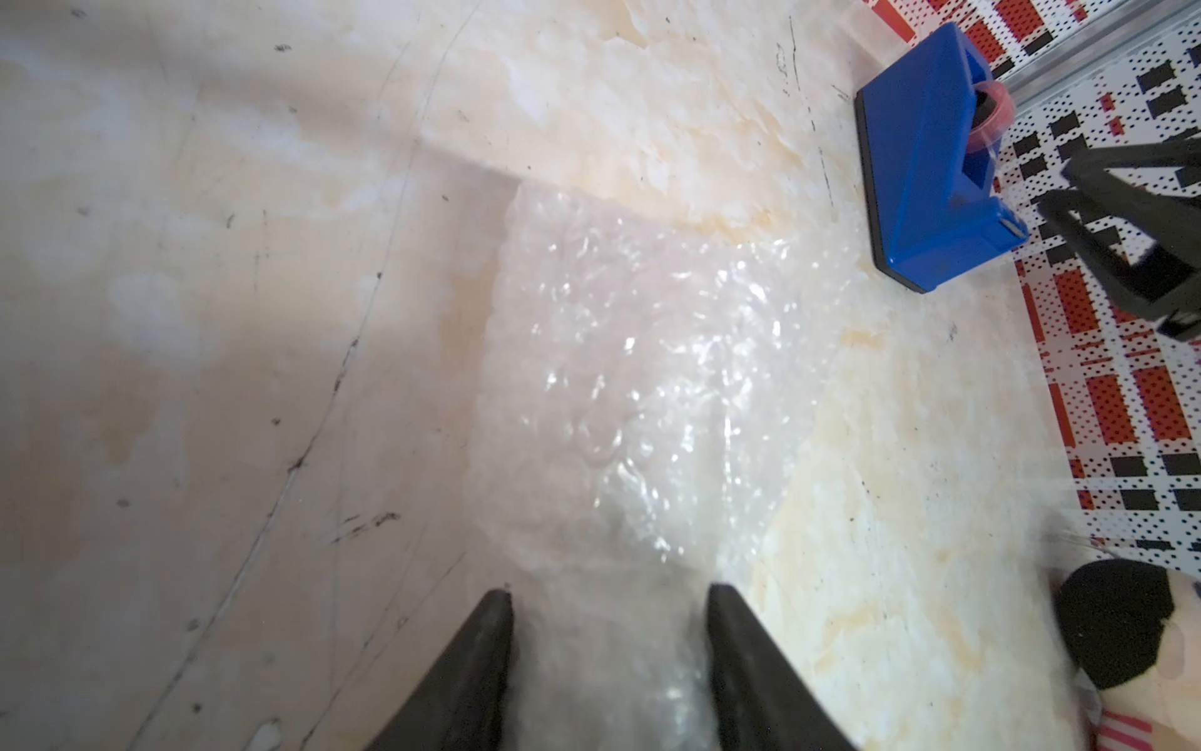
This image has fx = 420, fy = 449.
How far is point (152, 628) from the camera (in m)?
0.088
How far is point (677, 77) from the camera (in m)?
0.220
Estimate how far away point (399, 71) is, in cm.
14.2
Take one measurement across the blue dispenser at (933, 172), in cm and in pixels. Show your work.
True size ≈ 15.6 cm
Edge pixels: (905, 54), (958, 275)
Size in pixels = √((958 - 905)² + (275 - 54)²) = 227 px
